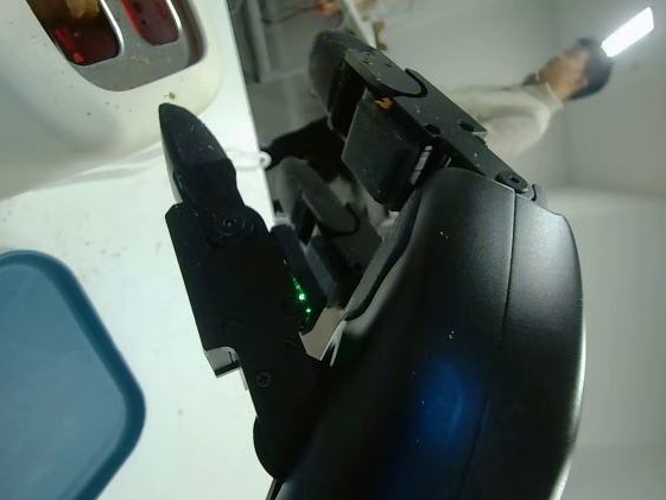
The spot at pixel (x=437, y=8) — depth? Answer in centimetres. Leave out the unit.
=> 320.6
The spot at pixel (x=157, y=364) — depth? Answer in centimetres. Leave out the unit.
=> 31.3
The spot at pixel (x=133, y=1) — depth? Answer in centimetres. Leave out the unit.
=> 15.2
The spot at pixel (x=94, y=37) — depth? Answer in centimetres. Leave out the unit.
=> 12.6
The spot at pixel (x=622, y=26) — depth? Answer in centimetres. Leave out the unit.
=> 267.3
